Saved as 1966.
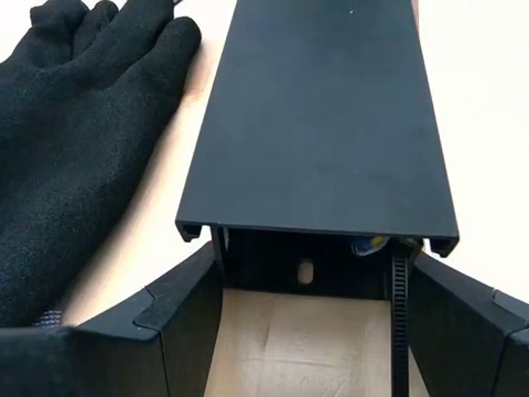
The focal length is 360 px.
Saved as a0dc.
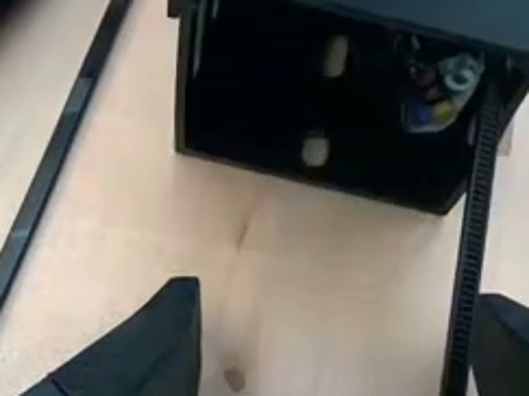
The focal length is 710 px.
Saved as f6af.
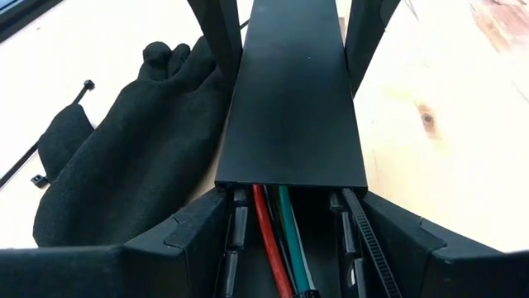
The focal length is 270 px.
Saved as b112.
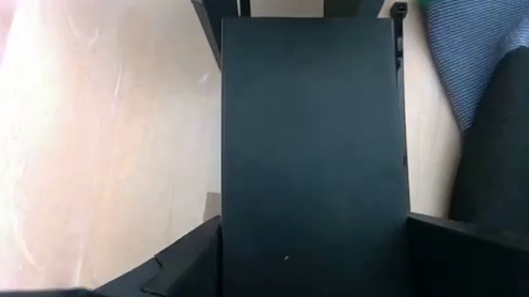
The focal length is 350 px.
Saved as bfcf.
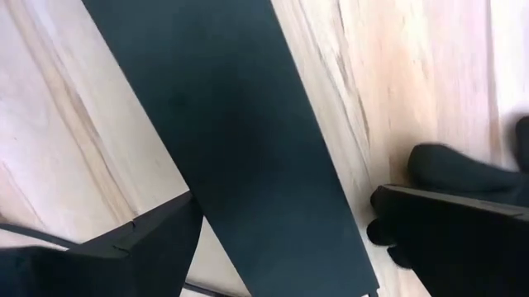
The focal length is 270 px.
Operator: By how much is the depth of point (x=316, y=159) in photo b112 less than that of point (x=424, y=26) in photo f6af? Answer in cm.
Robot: 15.3 centimetres
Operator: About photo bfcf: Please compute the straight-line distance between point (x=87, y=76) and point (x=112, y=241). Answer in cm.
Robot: about 9.3 centimetres
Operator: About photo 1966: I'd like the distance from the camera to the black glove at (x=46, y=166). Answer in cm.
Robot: about 14.4 centimetres
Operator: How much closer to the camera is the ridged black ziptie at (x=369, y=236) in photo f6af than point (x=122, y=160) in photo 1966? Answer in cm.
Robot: 5.9 centimetres
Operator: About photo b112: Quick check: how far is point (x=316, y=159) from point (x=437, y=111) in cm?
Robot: about 9.0 centimetres
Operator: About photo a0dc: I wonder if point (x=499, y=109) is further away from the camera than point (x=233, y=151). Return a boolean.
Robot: false
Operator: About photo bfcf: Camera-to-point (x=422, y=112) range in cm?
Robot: about 15.9 centimetres
